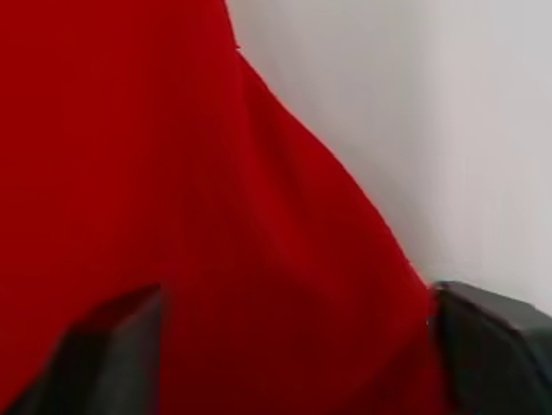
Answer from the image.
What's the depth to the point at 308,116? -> 11 centimetres.
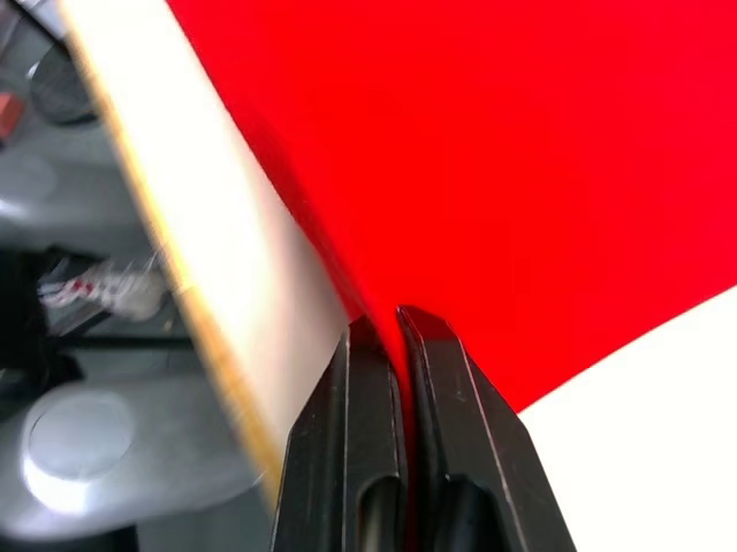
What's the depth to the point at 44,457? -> 24 centimetres.
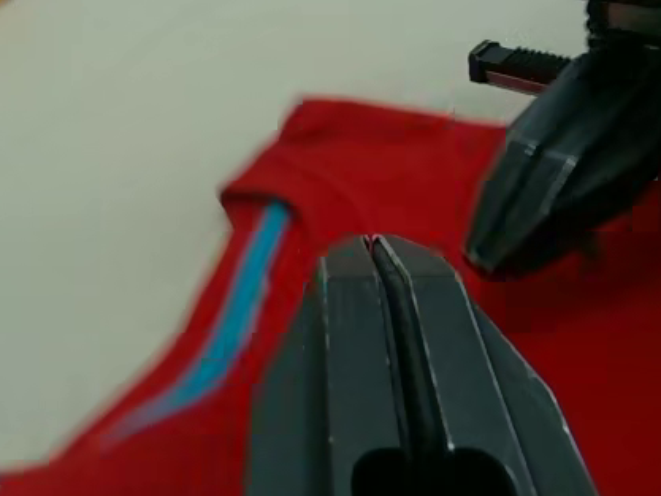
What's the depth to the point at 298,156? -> 26 centimetres.
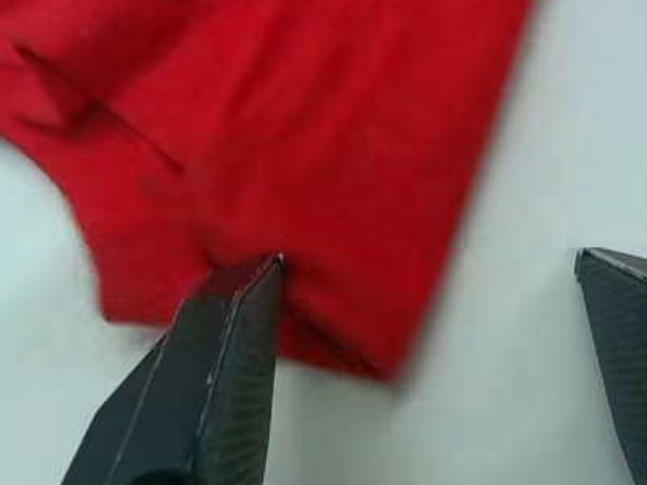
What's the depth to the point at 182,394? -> 6 centimetres.
